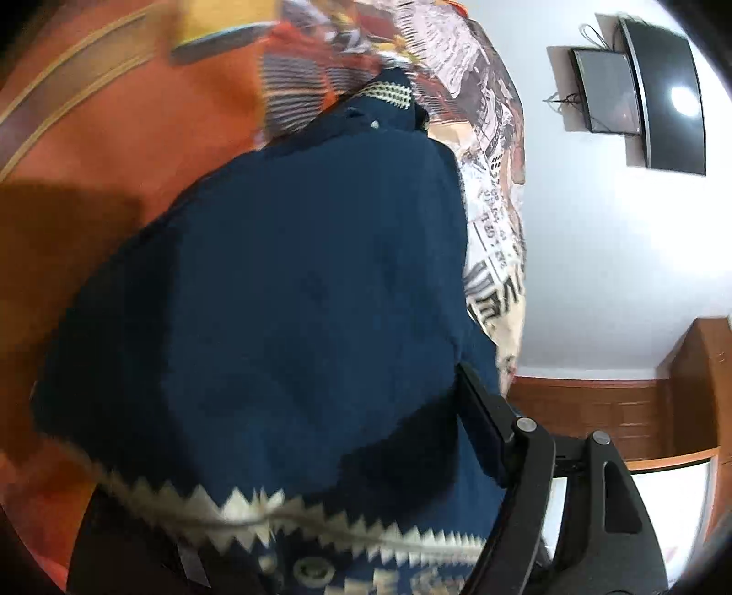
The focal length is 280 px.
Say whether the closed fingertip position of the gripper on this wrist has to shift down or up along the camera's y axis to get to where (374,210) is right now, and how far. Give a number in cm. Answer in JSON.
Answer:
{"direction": "up", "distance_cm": 6.2}

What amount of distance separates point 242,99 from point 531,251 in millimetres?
1716

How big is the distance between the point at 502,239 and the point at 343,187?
0.762ft

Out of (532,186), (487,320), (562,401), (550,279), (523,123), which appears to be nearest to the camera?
(487,320)

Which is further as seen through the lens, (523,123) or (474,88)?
(523,123)

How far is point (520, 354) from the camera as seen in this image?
6.827 ft

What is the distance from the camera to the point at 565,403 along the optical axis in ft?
5.67

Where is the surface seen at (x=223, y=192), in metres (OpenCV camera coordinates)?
(-0.037, -0.027, 0.063)

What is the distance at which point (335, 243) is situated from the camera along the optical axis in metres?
0.08

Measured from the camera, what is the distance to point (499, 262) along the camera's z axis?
10.47 inches

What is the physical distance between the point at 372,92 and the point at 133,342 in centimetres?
14.9

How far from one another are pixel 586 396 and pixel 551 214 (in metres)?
1.55

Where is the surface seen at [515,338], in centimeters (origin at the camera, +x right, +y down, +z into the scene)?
(19.5, 5.7, 33.0)

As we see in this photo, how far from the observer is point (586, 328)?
157.4cm

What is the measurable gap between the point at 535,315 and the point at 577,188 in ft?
3.19

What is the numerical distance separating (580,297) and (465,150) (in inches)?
71.01

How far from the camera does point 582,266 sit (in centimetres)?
131.2

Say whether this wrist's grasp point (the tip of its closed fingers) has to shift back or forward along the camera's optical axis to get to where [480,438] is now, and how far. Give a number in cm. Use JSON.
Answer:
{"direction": "back", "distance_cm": 5.2}

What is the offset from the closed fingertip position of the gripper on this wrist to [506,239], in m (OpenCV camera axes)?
(0.148, -0.093, 0.136)

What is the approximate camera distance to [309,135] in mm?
94

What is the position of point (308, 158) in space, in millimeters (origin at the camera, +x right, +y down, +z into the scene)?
(-18, -41, 77)

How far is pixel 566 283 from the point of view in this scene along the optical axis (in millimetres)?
1446

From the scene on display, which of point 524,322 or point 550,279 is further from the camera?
point 524,322

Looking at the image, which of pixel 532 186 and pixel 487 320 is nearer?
pixel 487 320

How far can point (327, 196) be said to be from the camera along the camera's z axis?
0.08 m

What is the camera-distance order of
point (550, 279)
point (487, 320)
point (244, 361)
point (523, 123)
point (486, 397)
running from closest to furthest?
point (244, 361) → point (486, 397) → point (487, 320) → point (523, 123) → point (550, 279)

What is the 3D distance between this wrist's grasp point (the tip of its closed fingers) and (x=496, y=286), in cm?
19.9
